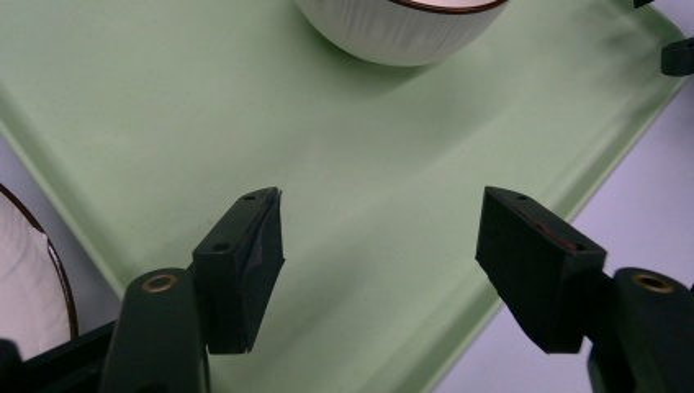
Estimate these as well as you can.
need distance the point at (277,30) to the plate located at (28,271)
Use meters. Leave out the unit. 0.154
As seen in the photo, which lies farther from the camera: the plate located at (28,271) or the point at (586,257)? plate located at (28,271)
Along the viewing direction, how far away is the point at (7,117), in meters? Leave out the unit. 0.142
